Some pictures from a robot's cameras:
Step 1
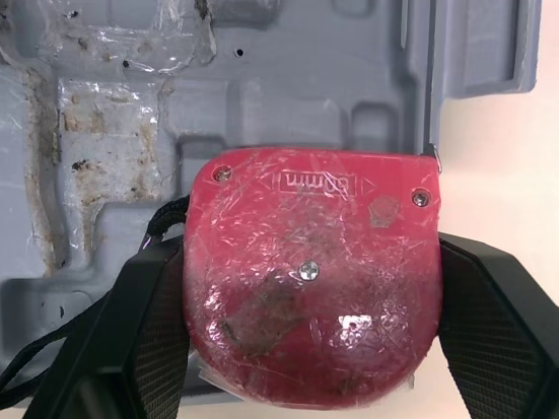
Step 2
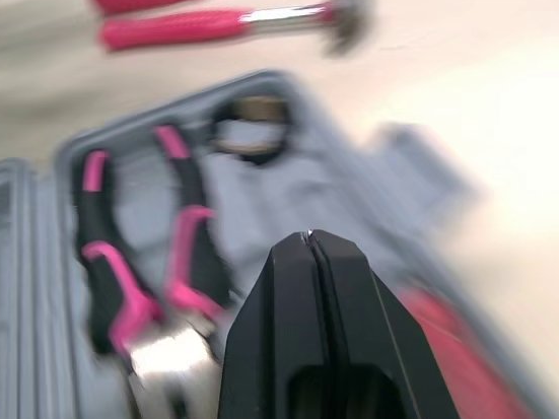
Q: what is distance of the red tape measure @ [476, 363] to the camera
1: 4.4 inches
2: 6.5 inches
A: 1: 4.4 inches
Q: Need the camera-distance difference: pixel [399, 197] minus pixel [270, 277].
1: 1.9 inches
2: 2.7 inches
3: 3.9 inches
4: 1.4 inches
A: 2: 2.7 inches
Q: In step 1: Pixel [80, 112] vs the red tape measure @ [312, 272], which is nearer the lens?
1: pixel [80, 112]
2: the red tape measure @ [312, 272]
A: 2: the red tape measure @ [312, 272]
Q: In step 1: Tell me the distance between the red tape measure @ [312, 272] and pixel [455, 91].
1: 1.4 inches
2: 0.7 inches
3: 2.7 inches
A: 3: 2.7 inches
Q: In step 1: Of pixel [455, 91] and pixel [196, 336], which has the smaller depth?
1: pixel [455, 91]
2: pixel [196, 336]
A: 2: pixel [196, 336]
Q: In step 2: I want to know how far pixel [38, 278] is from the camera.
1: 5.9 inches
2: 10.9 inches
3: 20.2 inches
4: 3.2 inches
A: 1: 5.9 inches
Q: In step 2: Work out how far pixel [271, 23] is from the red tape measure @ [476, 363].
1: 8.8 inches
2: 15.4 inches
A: 1: 8.8 inches
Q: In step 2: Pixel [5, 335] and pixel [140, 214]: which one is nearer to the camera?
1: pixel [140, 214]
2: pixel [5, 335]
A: 2: pixel [5, 335]
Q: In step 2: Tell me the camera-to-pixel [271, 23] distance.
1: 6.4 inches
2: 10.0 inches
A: 2: 10.0 inches
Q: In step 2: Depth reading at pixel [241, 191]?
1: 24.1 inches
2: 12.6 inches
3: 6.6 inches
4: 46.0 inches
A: 3: 6.6 inches
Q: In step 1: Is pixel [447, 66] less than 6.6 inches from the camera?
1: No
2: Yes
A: 2: Yes
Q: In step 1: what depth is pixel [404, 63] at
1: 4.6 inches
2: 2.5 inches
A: 1: 4.6 inches
